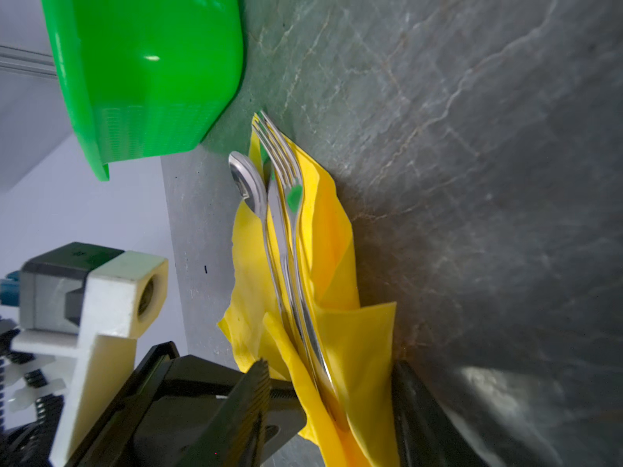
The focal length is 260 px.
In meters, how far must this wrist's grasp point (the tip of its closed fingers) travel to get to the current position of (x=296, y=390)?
0.062

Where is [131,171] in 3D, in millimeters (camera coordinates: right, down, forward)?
(-416, -137, 639)

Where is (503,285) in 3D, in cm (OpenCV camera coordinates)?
(5.4, 1.4, 7.0)

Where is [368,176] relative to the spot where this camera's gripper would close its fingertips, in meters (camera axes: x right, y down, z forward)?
(0.018, -0.070, 0.012)

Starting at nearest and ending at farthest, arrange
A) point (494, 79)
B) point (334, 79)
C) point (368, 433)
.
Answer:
point (494, 79) < point (368, 433) < point (334, 79)

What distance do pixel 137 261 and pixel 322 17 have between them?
0.141 metres

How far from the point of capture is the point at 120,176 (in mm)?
630

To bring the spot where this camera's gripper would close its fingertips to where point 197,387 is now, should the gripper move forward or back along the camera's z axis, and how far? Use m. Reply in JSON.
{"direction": "forward", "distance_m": 0.063}

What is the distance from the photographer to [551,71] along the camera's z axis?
0.184 feet

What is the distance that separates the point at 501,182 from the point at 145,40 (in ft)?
0.599

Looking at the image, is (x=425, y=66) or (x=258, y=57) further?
(x=258, y=57)

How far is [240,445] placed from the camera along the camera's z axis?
0.069 m

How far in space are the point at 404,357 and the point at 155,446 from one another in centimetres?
12.1

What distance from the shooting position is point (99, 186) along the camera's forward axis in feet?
2.007

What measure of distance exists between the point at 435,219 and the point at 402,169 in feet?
0.070

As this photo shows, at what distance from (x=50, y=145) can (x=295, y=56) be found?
0.708 metres

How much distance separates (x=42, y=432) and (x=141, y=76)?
7.08 inches

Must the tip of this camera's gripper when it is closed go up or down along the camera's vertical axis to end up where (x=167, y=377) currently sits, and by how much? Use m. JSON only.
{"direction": "down", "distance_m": 0.029}

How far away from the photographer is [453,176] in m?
0.078

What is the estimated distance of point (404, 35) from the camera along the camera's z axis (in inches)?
3.39

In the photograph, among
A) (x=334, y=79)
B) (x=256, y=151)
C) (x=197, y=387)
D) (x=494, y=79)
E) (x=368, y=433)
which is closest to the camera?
(x=494, y=79)

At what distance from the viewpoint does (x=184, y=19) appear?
0.156 m

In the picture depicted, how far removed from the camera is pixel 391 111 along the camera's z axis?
94mm

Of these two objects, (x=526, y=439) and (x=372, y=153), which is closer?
(x=526, y=439)

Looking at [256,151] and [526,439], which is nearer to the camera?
[526,439]

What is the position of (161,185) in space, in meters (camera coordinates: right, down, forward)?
(-0.356, -0.109, 0.655)

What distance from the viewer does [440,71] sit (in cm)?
7.8
